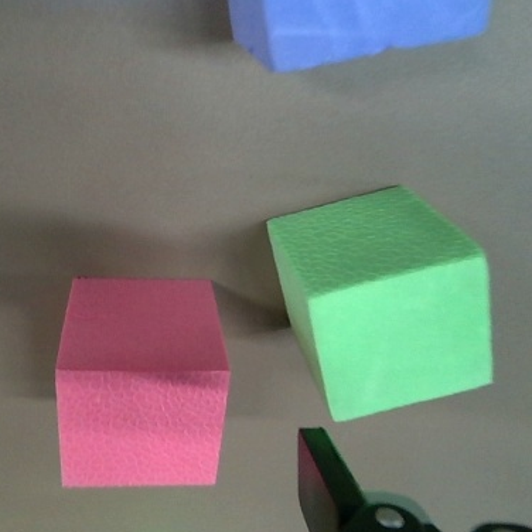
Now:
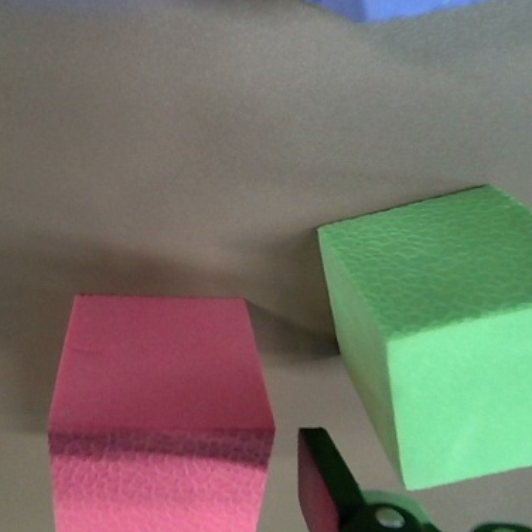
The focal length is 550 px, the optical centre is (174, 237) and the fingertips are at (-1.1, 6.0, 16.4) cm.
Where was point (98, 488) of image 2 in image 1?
[94, 422]
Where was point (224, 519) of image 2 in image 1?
[193, 449]
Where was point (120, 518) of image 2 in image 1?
[112, 448]
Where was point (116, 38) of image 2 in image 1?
[105, 74]
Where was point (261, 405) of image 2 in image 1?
[219, 352]
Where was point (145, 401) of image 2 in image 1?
[129, 350]
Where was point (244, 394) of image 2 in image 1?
[206, 345]
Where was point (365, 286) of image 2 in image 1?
[297, 262]
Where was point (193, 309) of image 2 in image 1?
[169, 287]
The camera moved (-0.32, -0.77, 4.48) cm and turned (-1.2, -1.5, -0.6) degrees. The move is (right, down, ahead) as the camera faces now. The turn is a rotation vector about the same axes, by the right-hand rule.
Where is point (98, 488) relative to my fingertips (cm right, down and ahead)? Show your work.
Same point in image 1: (94, 422)
Lens distortion: small
With the camera's turn undone = (94, 422) rotated by (1.2, 1.5, 0.6) degrees = (107, 408)
Shift in y = 408 - 488 = -80 px
Pixels from centre = 408 - 237 = 171 px
Depth = (focal length * move down - pixels from centre * move ahead) / shift = (550 * (-0.77) - 171 * 4.48) / (-80) = (-423.5 - 766.08) / (-80) = -1189.58 / (-80) = 14.9 cm
Right of the camera = (x - centre x) * depth / focal length = (98 - 174) * 14.9 / 550 = -2.1 cm
Down from the camera = (y - centre y) * depth / focal length = (488 - 237) * 14.9 / 550 = 6.8 cm
Offset = (right, down, depth) - fingertips = (-2.1, 6.8, 14.9) - (-1.1, 6.0, 16.4) = (-1.0, 0.8, -1.5) cm
Between the fingers? yes
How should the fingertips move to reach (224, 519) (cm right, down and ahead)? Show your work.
Same point in image 1: (193, 449)
Lens distortion: small
With the camera's turn undone = (193, 449) rotated by (1.2, 1.5, 0.6) degrees = (205, 436)
Shift in y = 436 - 519 = -83 px
Pixels from centre = 436 - 237 = 199 px
Depth = (focal length * move down - pixels from centre * move ahead) / shift = (550 * (-0.77) - 199 * 4.48) / (-83) = (-423.5 - 891.52) / (-83) = -1315.02 / (-83) = 15.8 cm
Right of the camera: about 1.4 cm
Down from the camera: about 8.2 cm
Offset = (right, down, depth) - fingertips = (1.4, 8.2, 15.8) - (-1.1, 6.0, 16.4) = (2.5, 2.2, -0.6) cm
Between the fingers? no
